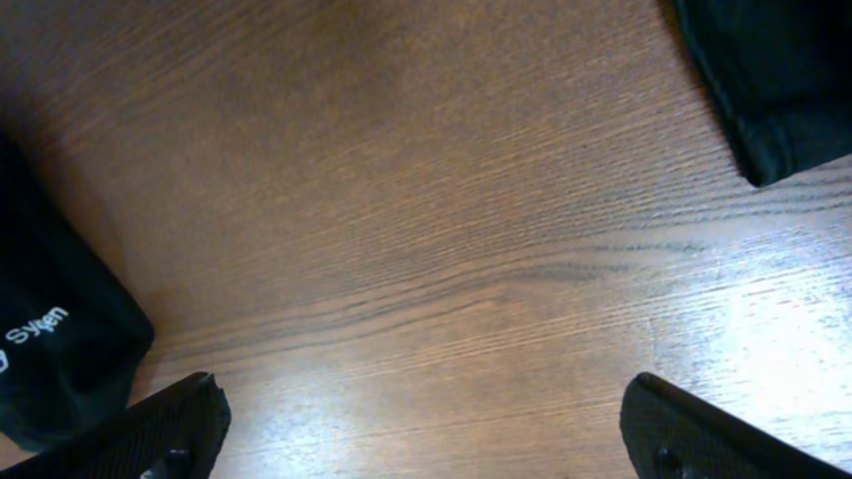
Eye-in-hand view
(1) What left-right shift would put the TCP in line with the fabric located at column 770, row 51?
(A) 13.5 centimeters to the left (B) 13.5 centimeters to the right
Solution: B
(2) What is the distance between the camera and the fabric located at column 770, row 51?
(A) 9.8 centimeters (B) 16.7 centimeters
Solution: B
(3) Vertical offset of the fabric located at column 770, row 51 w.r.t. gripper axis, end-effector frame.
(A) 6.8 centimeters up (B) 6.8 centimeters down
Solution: A
